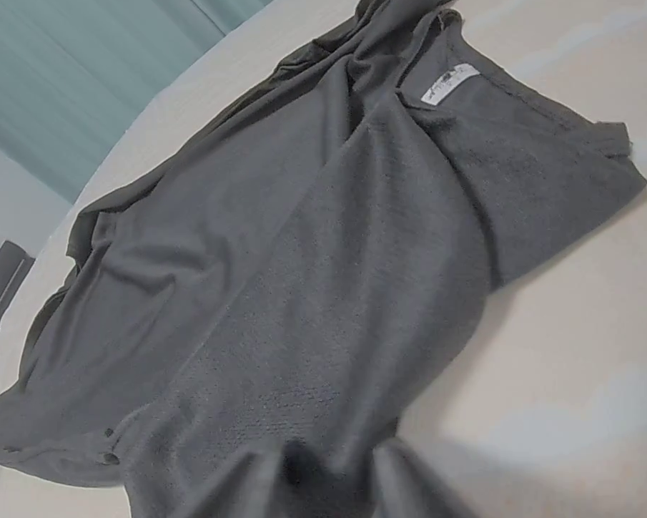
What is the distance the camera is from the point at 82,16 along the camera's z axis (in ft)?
4.29

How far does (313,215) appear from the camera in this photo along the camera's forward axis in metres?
0.16

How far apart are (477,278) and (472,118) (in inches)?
2.88

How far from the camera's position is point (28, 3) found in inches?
47.91

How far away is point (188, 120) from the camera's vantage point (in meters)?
0.53

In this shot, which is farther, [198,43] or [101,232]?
[198,43]

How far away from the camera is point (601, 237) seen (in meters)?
0.09

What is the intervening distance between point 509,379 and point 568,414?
0.059ft

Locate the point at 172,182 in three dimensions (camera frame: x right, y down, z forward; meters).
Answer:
(-0.158, -0.079, 0.367)

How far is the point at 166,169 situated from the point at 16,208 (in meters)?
2.33

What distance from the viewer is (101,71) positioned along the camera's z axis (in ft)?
5.06

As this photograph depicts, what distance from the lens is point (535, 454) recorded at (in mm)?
76

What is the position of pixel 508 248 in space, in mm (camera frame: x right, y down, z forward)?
(61, -3, 114)

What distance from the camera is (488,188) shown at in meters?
0.13

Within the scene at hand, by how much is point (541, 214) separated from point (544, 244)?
11 mm

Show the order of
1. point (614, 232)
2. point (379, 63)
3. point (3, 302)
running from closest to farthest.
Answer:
point (614, 232)
point (379, 63)
point (3, 302)

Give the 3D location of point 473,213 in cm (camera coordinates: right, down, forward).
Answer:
(5.7, -1.7, 13.3)

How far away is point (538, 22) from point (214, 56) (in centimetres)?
94.4

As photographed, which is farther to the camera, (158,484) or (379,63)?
(379,63)

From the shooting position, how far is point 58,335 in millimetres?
325

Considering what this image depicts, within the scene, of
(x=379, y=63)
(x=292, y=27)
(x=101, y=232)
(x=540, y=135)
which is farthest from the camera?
(x=292, y=27)

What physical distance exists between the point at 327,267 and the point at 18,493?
13.02 inches

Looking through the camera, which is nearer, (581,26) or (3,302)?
(581,26)
